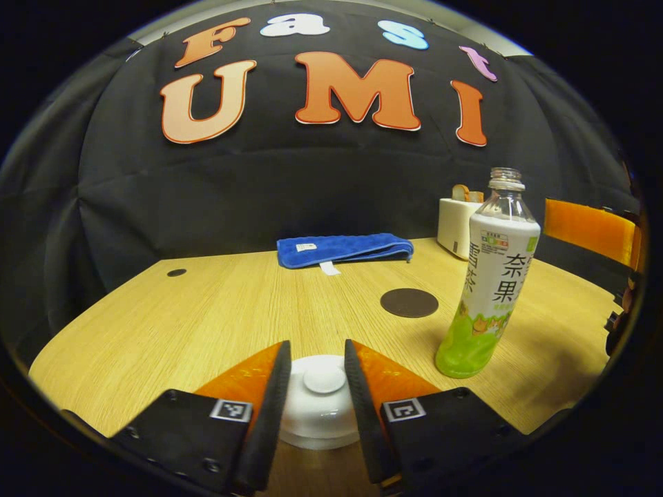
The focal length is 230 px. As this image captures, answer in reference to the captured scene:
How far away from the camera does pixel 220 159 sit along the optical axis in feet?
1.59

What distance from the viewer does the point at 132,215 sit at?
1.517 ft

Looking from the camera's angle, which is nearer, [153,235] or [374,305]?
[374,305]

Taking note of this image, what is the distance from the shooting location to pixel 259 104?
0.44m

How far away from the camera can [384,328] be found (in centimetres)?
28.3

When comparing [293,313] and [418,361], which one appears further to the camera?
[293,313]

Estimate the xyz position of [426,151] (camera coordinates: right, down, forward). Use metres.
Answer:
(0.281, -0.319, 0.545)

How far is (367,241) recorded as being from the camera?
58.3cm

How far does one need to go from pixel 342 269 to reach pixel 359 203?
220 mm

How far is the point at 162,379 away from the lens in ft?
0.51

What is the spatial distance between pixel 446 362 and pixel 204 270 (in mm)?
569

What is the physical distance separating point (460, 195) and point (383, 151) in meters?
0.25

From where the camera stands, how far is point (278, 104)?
0.45 m

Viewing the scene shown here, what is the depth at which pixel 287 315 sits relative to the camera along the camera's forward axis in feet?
1.08

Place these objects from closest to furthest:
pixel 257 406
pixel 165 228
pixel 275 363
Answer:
pixel 257 406, pixel 275 363, pixel 165 228

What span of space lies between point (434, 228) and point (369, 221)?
0.22 meters

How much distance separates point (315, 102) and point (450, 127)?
0.40 meters

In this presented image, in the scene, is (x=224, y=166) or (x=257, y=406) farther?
(x=224, y=166)

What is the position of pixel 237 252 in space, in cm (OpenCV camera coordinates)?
(-27.8, 1.2, 61.6)

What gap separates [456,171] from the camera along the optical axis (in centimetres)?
54.8

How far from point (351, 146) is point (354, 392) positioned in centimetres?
58.4

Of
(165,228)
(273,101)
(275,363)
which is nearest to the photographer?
(275,363)

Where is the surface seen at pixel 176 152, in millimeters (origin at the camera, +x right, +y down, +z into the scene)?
(-419, -305, 443)
